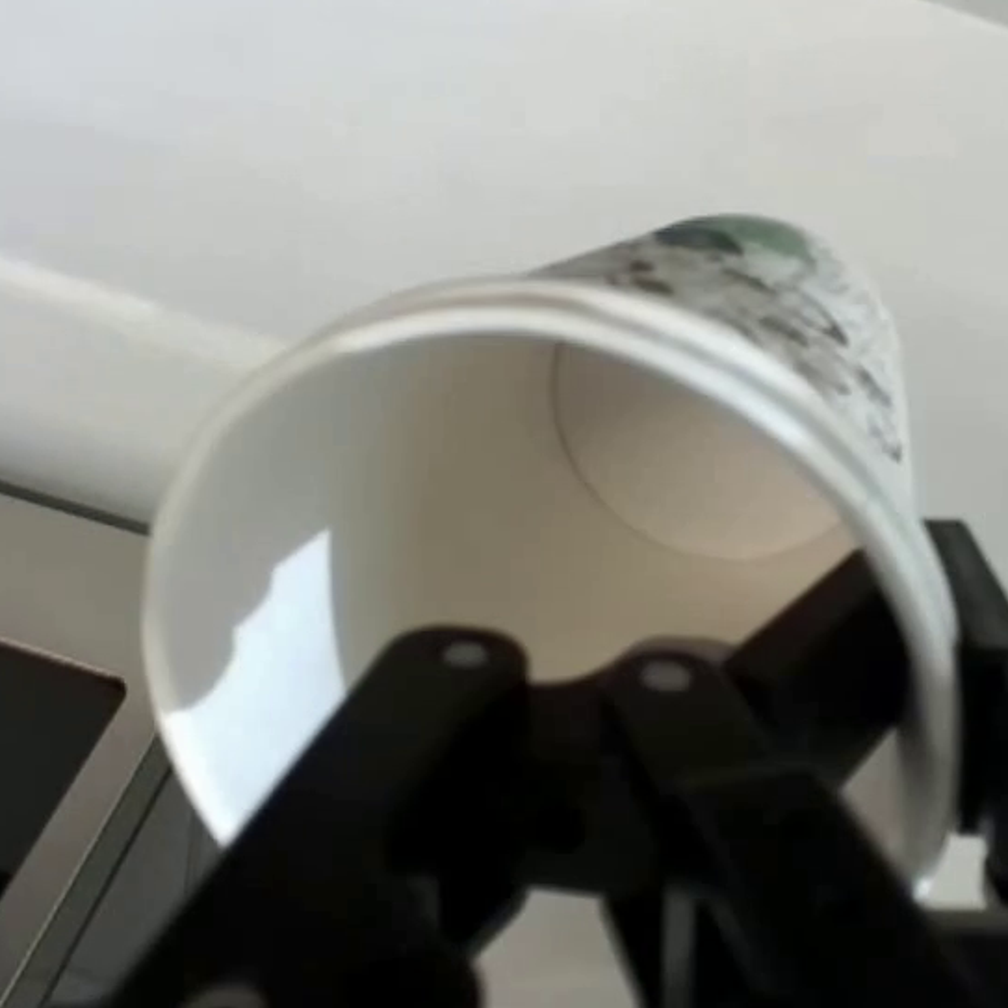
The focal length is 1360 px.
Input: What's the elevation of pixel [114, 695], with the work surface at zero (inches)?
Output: ~4.0 inches
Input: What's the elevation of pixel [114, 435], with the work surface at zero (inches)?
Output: ~0.0 inches
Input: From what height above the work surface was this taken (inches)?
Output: ~15.4 inches
